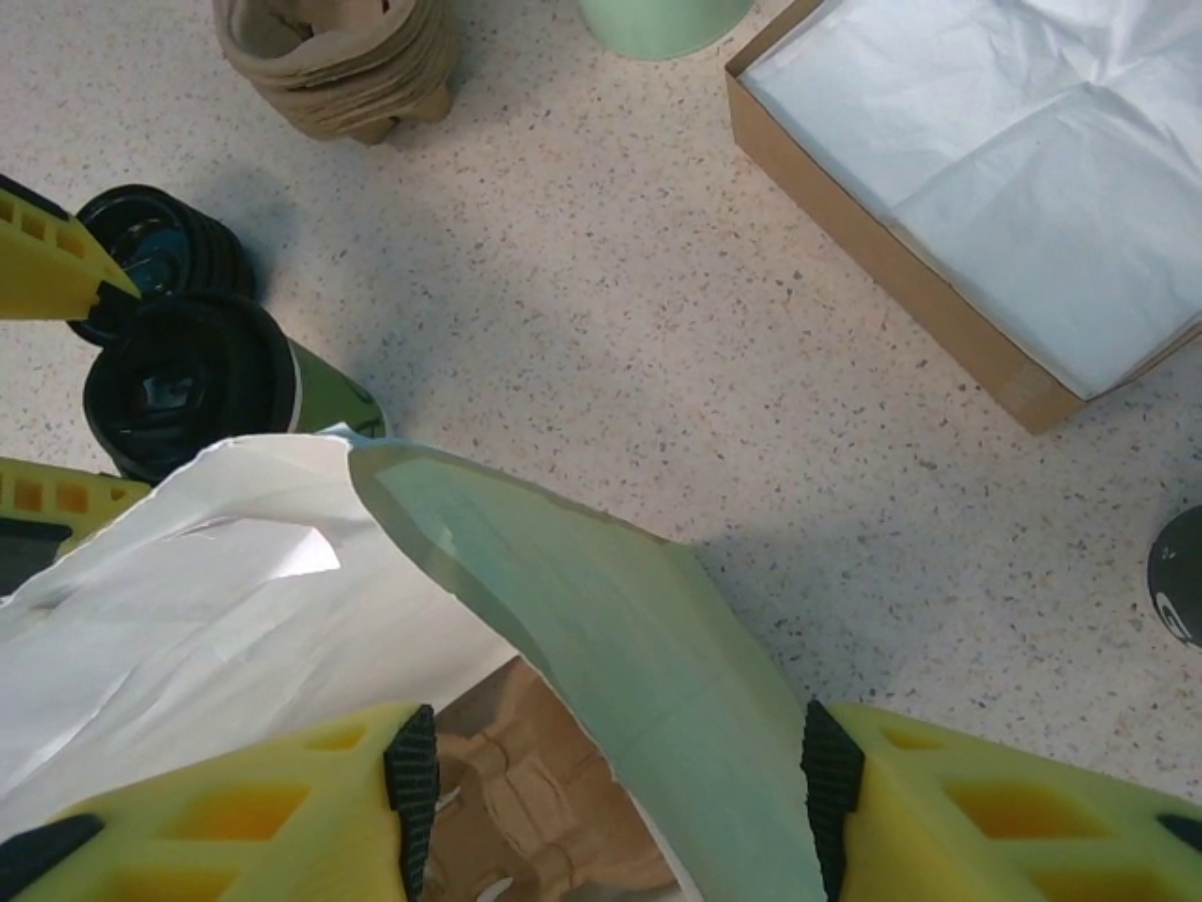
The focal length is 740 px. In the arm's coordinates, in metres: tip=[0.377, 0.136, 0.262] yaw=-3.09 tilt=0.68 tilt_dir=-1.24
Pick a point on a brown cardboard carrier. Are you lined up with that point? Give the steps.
Brown cardboard carrier: at (526, 808)
Going straight down, the gripper lands at: (729, 638)
Gap right in the picture ~ -0.085 m
Gap up in the picture ~ -0.069 m
Picture right, in the arm's axes = (cos(yaw), sin(yaw)) = (cos(-3.09), sin(-3.09)) = (-0.999, -0.052)
Picture up, in the arm's axes = (-sin(yaw), cos(yaw)) = (0.052, -0.999)
Move = gap right * picture right + gap up * picture up = -0.085 * (-0.999, -0.052) + (-0.069) * (0.052, -0.999) = (0.081, 0.073) m
Goal = tip + move = (0.377, 0.136) + (0.081, 0.073) = (0.458, 0.209) m
Distance to move = sqrt(0.081**2 + 0.073**2) = 0.109 m
Lined up (within 0.02 m)? 0.109 >= 0.02, so no
